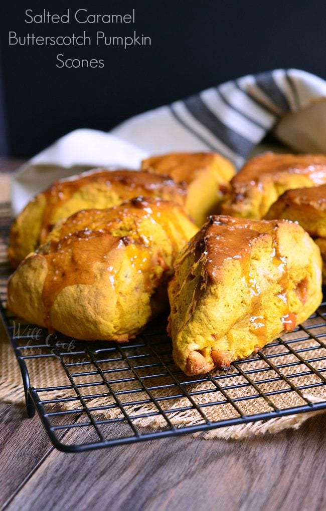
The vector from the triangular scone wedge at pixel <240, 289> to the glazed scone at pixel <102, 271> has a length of 0.068 meters.
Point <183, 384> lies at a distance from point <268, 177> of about 0.163 meters.
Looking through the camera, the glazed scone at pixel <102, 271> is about 0.425 meters away.
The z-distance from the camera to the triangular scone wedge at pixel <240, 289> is 0.401 meters.
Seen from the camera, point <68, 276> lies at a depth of 0.429 meters.
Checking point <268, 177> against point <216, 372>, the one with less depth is point <216, 372>.
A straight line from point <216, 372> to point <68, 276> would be 0.083 meters long.
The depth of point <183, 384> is 0.401 meters.
